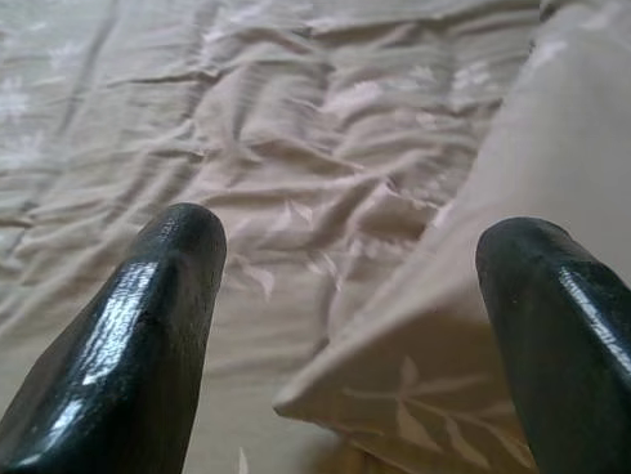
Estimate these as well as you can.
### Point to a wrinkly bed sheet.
x=224, y=120

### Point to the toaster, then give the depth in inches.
I can't see the toaster here.

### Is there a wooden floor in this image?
Nope.

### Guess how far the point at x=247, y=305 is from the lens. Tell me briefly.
Maybe 16.4 in.

